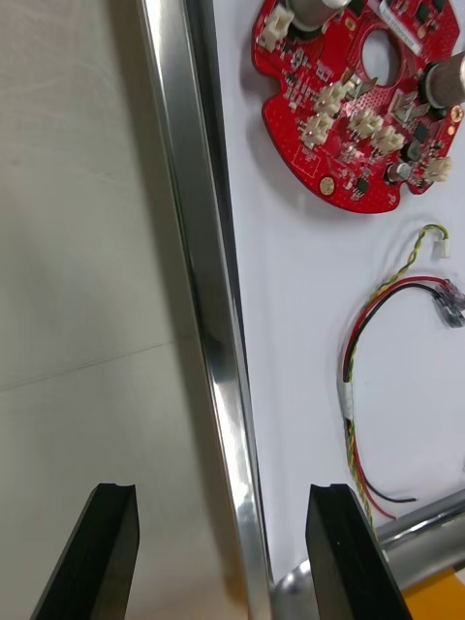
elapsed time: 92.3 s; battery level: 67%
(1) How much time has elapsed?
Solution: The elapsed time is 92.3 seconds.
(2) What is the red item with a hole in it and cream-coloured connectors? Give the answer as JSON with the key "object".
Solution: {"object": "circuit board"}
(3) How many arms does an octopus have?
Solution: An octopus has eight arms.
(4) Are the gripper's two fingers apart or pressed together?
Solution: The two fingers are apart, with a wide gap between them.
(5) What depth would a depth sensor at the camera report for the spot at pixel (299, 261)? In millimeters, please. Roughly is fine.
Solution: about 159 mm
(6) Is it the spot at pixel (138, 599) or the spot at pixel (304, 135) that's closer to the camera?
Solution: the spot at pixel (304, 135)
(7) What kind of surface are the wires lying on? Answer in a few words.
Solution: A flat white surface
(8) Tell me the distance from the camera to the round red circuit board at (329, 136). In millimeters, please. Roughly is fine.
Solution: about 145 mm
